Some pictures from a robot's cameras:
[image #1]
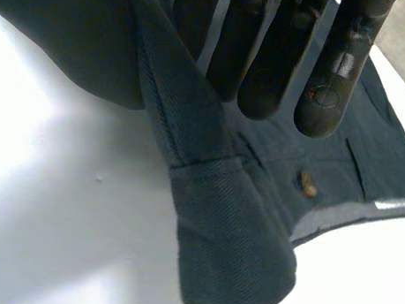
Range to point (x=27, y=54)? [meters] 0.235 m
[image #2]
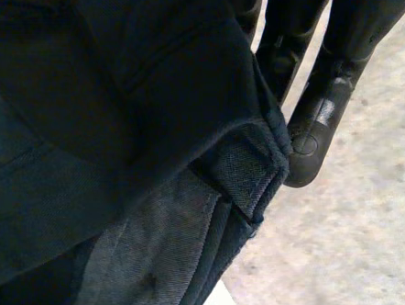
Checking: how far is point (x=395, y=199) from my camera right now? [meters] 0.612 m
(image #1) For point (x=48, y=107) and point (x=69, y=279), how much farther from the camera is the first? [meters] 0.036 m
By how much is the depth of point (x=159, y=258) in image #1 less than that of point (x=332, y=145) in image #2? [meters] 0.451 m
